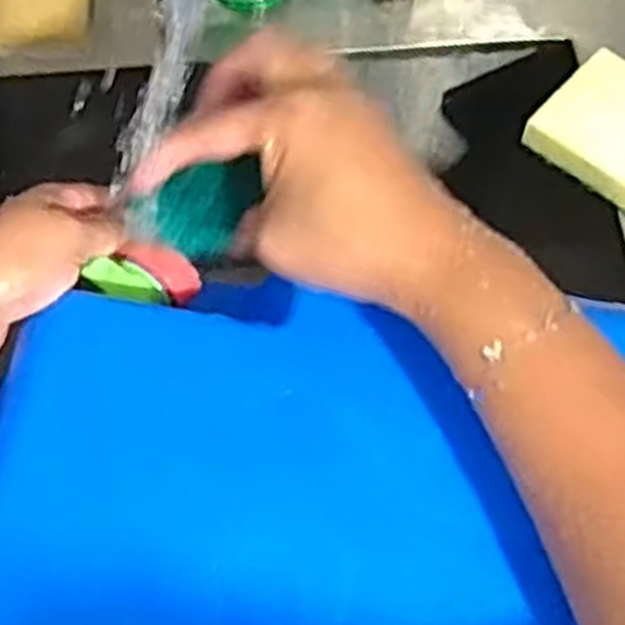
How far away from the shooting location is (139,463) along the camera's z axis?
1.255ft

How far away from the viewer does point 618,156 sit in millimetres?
615

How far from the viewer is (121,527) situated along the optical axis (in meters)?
0.374

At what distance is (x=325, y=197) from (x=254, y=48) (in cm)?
8.3

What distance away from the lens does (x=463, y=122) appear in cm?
79.6

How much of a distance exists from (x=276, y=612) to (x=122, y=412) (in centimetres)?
9.5

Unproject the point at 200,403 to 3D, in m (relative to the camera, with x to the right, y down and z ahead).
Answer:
(-0.045, 0.035, 0.391)

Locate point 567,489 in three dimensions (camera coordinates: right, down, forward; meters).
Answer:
(0.079, 0.055, 0.337)

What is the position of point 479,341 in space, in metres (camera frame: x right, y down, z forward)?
(0.056, 0.009, 0.351)

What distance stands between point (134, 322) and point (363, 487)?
11.4 cm

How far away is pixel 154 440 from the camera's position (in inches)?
15.21

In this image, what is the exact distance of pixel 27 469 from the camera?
0.386 m

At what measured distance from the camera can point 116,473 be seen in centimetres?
38.1

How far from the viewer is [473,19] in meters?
0.674

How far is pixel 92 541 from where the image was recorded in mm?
371
